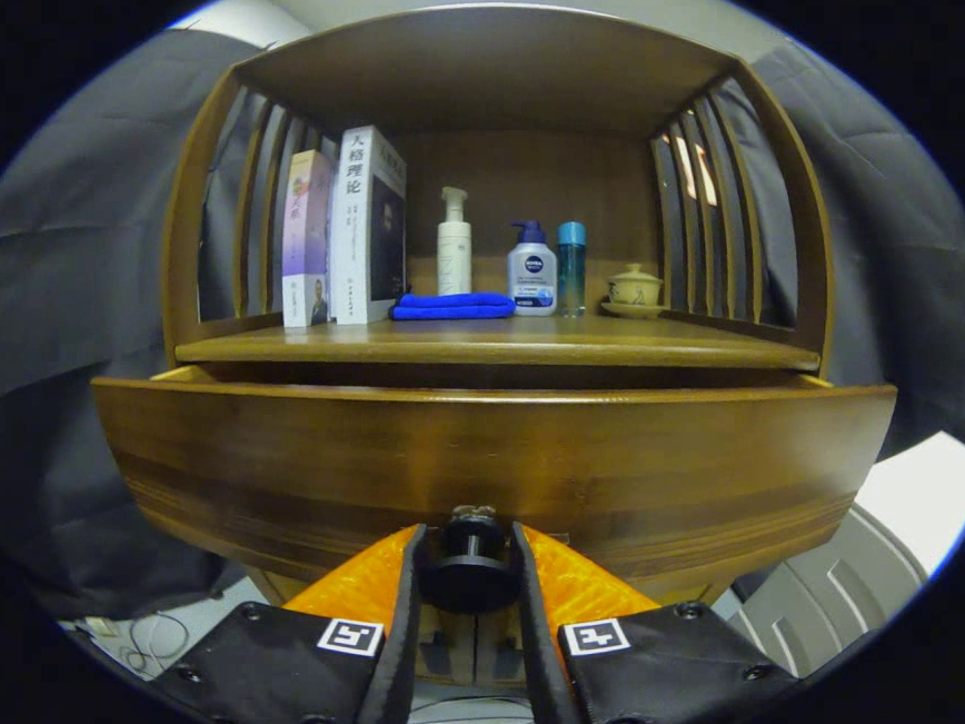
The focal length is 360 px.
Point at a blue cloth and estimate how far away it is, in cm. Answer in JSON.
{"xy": [475, 305], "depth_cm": 39.1}
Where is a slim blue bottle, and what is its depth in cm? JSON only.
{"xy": [569, 232], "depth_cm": 41.6}
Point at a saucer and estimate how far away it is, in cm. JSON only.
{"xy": [633, 310], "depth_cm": 43.4}
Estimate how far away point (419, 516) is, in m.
0.149
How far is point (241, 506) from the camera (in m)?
0.160
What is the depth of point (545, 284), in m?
0.425
